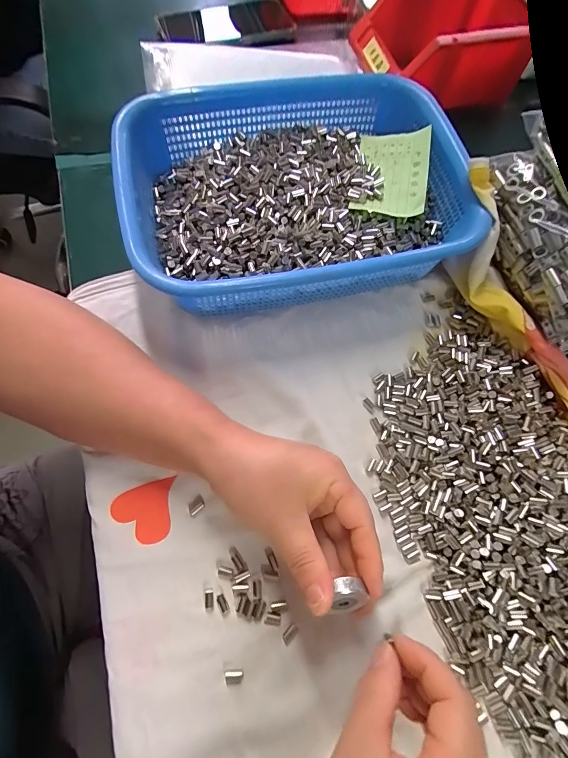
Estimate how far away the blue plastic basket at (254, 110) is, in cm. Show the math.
Edge pixels: (115, 203), (470, 159)
True span: about 31.6 cm
Apparent span = sqrt((470 - 115)^2 + (203 - 159)^2) = 358 px
Focal length: about 360 px
Distance = focal length * true span / apparent span = 360 * 31.6 / 358 = 31.8 cm
